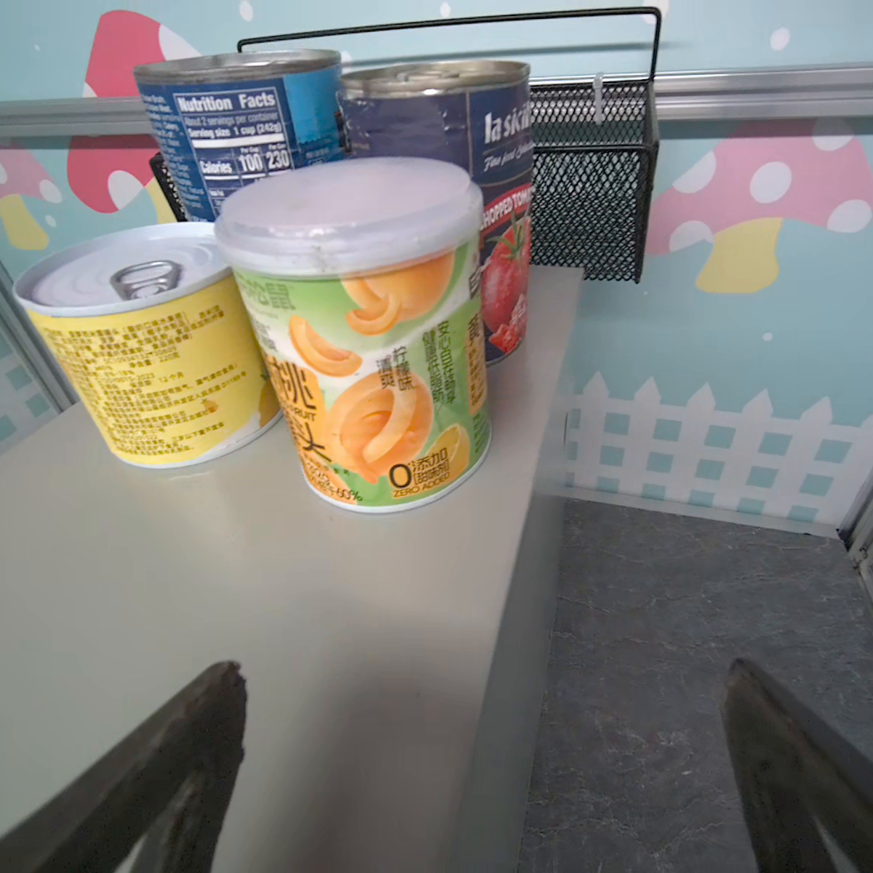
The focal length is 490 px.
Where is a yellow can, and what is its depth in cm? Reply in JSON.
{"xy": [133, 304], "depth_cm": 15.2}
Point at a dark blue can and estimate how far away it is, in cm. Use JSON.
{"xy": [244, 113], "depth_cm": 18.9}
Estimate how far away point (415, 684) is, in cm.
12.1
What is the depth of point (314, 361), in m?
0.13
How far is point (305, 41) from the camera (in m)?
0.46
